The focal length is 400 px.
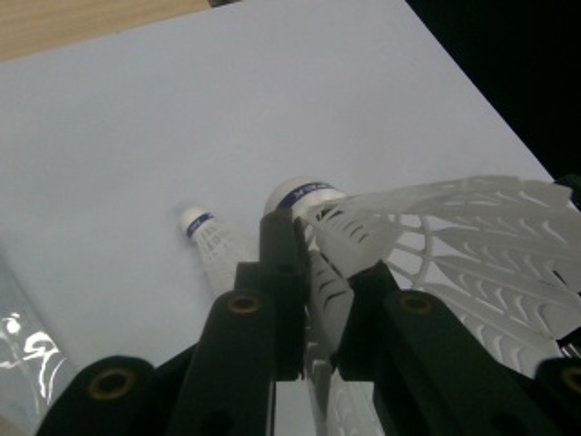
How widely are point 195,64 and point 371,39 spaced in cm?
24.3

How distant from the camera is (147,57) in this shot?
0.361m

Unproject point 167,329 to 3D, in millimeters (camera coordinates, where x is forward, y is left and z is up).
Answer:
(287, 91, -83)

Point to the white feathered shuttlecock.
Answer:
[465, 237]

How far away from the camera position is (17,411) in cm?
23.5

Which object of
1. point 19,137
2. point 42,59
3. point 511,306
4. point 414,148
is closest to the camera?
point 511,306

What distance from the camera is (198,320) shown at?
298 millimetres

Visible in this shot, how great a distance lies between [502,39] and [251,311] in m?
0.782

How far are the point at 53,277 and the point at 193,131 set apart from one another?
16.7 centimetres

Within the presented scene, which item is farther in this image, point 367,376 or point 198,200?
point 198,200

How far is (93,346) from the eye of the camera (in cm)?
26.4

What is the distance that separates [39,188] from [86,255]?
0.063m

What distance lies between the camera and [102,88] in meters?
0.331

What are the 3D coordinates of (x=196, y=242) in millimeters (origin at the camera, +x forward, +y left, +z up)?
(300, 72, -19)

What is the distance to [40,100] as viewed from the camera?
1.005 ft

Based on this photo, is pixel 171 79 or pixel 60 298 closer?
pixel 60 298

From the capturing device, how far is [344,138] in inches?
16.73

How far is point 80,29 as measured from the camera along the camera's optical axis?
366mm
